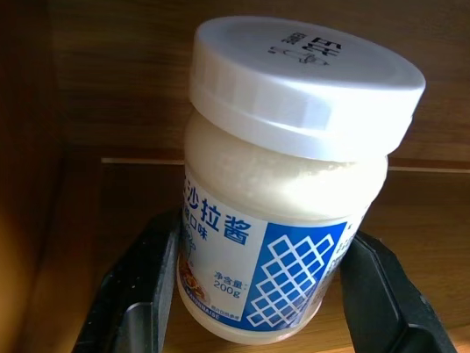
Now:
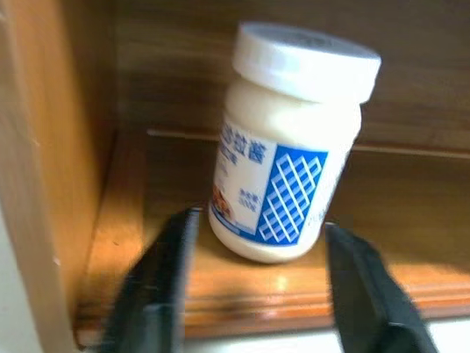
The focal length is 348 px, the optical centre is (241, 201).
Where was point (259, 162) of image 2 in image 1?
[241, 241]
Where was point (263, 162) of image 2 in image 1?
[247, 242]
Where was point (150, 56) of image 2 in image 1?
[95, 58]
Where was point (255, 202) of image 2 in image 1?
[238, 288]
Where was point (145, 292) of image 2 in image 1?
on the gripper
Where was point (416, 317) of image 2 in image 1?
on the gripper
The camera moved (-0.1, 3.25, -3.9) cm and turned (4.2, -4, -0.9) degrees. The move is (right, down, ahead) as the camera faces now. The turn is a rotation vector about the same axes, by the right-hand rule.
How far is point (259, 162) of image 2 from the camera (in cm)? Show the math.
Same point in image 1: (241, 241)
Lens distortion: small
Corrected for the turn = (241, 241) rotated by (-4.2, 4, 0.9) degrees = (265, 267)
Disparity in y = 267 - 162 = 105 px
Pixels from centre = 267 - 201 = 66 px
Depth = (focal length * move down - pixels from centre * move ahead) / disparity = (348 * 3.25 - 66 * (-3.9)) / 105 = (1131 - (-257.4)) / 105 = 1388.4 / 105 = 13.2 cm
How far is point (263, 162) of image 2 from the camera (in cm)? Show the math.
Same point in image 1: (247, 242)
Lens distortion: small
Corrected for the turn = (247, 242) rotated by (-4.2, 4, 0.9) degrees = (271, 269)
Disparity in y = 269 - 162 = 107 px
Pixels from centre = 269 - 201 = 68 px
Depth = (focal length * move down - pixels from centre * move ahead) / disparity = (348 * 3.25 - 68 * (-3.9)) / 107 = (1131 - (-265.2)) / 107 = 1396.2 / 107 = 13.0 cm
